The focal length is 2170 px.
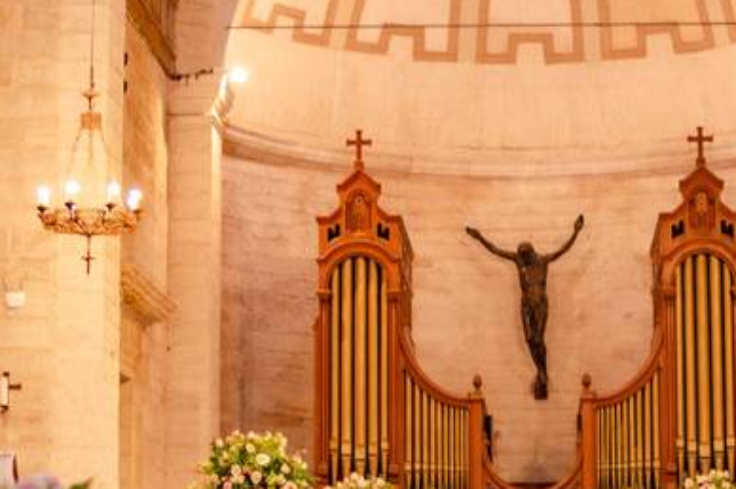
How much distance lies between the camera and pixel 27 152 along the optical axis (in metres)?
16.2

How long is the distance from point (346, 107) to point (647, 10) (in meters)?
3.62

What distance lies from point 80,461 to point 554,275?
1005 centimetres

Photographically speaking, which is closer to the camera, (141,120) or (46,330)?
(46,330)

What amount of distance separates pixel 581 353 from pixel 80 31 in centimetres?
1008

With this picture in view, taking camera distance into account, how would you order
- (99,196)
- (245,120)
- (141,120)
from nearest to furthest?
(99,196) < (141,120) < (245,120)

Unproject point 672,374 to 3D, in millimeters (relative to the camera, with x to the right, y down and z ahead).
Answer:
(3086, 1317, 21872)

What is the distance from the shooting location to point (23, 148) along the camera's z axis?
16.2m

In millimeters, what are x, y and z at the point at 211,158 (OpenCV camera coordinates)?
(-1461, -806, 20461)

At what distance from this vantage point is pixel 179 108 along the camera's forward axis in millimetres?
20315

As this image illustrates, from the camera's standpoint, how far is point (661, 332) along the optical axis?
22.0 metres

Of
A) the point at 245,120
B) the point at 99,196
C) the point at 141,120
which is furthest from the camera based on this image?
the point at 245,120

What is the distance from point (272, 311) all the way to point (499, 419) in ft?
9.47

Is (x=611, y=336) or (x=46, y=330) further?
(x=611, y=336)

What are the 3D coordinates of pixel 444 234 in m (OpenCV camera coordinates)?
(0.88, -0.12, 24.97)

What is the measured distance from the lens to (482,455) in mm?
21895

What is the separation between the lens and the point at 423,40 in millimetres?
25124

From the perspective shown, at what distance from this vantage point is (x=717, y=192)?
22.1 meters

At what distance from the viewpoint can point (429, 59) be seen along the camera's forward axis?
991 inches

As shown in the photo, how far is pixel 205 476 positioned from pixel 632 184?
955cm

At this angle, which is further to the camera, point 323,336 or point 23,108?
point 323,336

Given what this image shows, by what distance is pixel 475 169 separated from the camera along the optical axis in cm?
2501

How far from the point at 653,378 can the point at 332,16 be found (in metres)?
5.77
